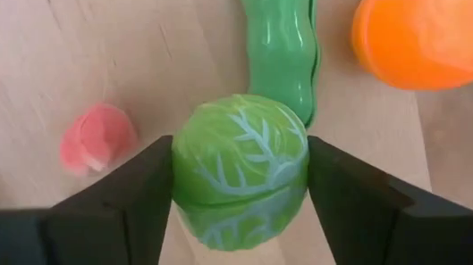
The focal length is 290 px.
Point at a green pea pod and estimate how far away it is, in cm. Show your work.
Position in the image: (275, 33)
Edges: (247, 37), (316, 33)
Apparent span = sqrt((316 - 247)^2 + (37 - 33)^2) = 69 px
Actual span ≈ 2.8 cm
Distance = focal length * actual span / apparent span = 290 * 2.8 / 69 = 11.8 cm
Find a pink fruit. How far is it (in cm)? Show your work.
Position in the image: (97, 140)
Edges: (79, 117), (112, 162)
Apparent span = sqrt((112 - 79)^2 + (162 - 117)^2) = 56 px
Actual span ≈ 2.4 cm
Distance = focal length * actual span / apparent span = 290 * 2.4 / 56 = 12.4 cm
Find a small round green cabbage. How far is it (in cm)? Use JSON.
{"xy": [239, 166], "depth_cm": 8.5}
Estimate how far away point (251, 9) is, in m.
0.117
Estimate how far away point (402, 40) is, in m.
0.109
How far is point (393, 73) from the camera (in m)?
0.121
